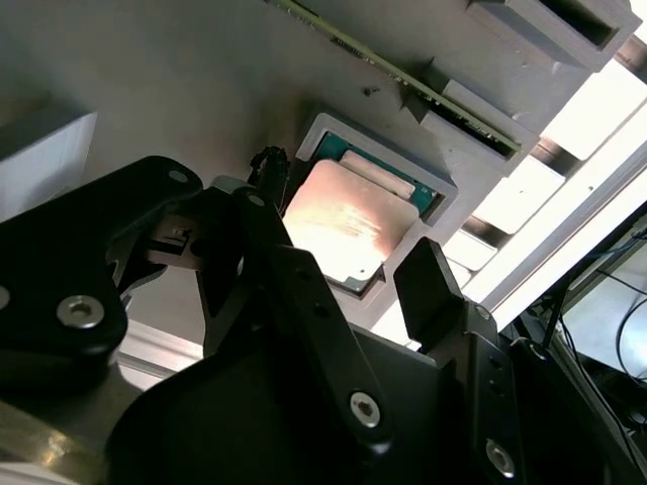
**What's the additional depth of the spot at pixel (150, 366) compared with the spot at pixel (422, 412)? Answer in a sentence.**
Seen from the camera, the spot at pixel (150, 366) lies further off than the spot at pixel (422, 412) by about 14.5 centimetres.

**How far away from the viewer does the spot at pixel (294, 124) sit? Answer in a sentence.**
Along the camera's viewing axis, the spot at pixel (294, 124) is 14.2 centimetres out.

**Say the depth of the spot at pixel (444, 106). Answer in a sentence.**
Relative to the camera, the spot at pixel (444, 106) sits at a depth of 11.7 centimetres.

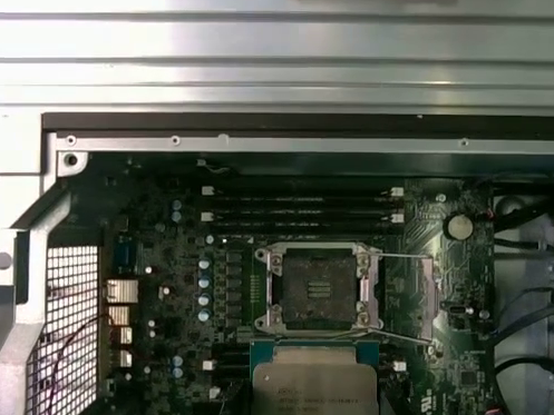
**What's the additional depth of the spot at pixel (402, 52) compared with the spot at pixel (437, 162)? Answer in a sentence.**
Seen from the camera, the spot at pixel (402, 52) lies further off than the spot at pixel (437, 162) by about 9.4 centimetres.

**How far away from the viewer does the spot at pixel (280, 315) sit? Answer in a sentence.**
Along the camera's viewing axis, the spot at pixel (280, 315) is 34.8 centimetres out.

**Say the depth of the spot at pixel (505, 315). Answer in a sentence.**
Relative to the camera, the spot at pixel (505, 315) sits at a depth of 35.9 centimetres.

